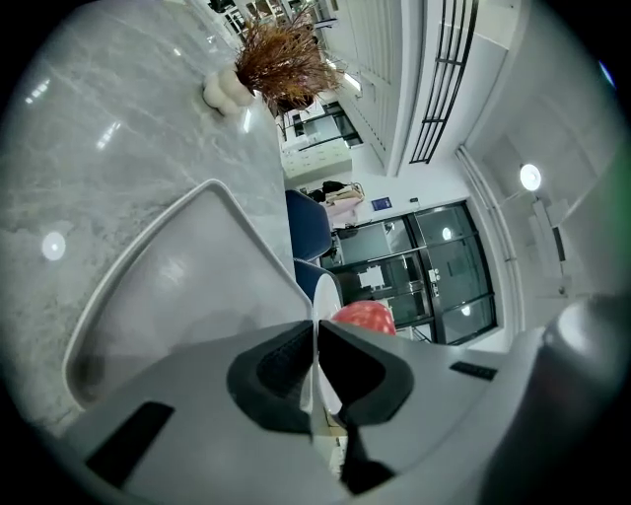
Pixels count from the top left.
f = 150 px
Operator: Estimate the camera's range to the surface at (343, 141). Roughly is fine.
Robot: 3.4 m
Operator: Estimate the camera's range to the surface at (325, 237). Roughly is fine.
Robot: 0.8 m
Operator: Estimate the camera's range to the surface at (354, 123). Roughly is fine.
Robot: 4.2 m
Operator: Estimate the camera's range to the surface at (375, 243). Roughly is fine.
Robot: 3.5 m
